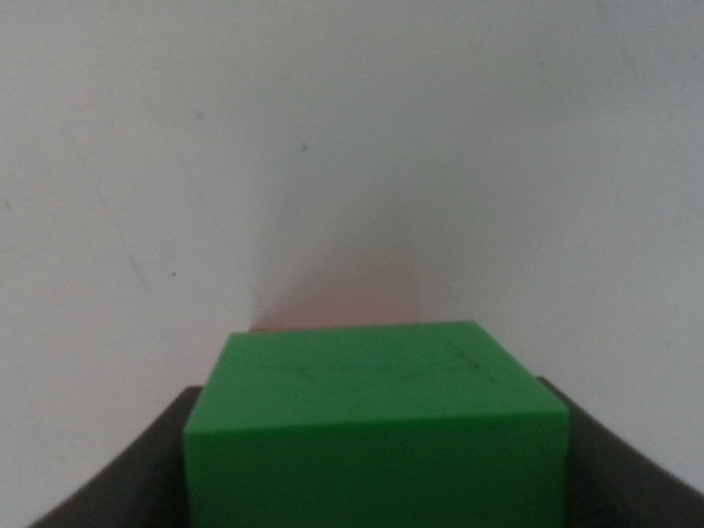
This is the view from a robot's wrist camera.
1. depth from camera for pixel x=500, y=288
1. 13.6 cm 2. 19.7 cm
2
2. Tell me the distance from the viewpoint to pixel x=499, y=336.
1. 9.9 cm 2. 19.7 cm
2
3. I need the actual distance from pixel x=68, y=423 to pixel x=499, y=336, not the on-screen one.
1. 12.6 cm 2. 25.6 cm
1
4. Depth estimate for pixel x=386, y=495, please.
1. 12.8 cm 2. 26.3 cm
1
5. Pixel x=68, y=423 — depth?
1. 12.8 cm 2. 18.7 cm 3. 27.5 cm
2
